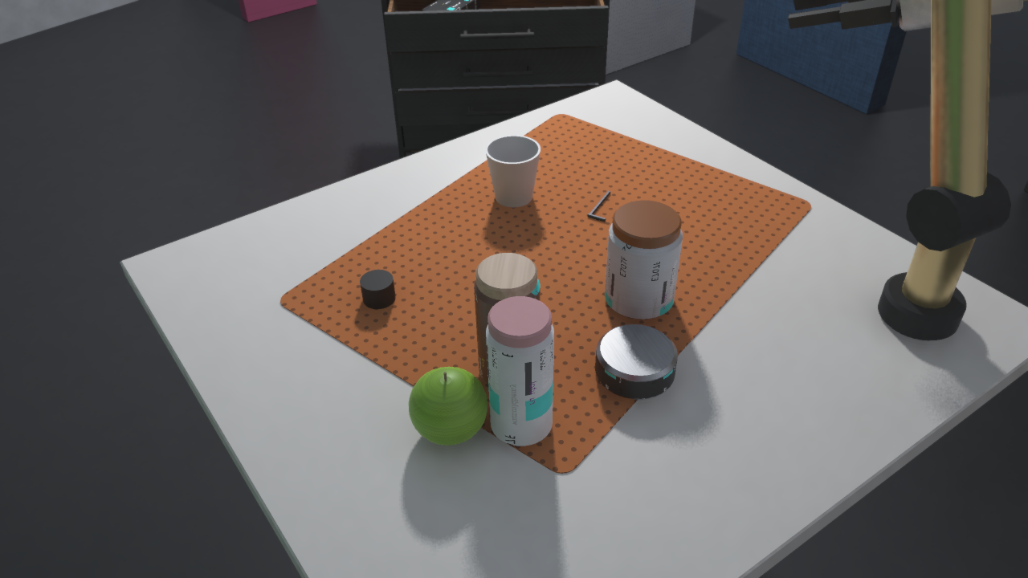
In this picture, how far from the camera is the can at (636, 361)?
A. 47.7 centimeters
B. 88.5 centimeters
B
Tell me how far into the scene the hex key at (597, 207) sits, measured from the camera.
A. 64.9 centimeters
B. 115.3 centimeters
B
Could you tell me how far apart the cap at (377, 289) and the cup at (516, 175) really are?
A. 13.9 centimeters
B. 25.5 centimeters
B
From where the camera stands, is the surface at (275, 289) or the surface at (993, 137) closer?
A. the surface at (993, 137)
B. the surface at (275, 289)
B
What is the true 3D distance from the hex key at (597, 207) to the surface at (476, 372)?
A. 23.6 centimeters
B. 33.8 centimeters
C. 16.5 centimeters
B
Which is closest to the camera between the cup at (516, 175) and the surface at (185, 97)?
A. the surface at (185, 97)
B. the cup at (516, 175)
B
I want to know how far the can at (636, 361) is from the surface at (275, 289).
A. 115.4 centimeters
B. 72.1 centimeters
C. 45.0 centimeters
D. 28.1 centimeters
C
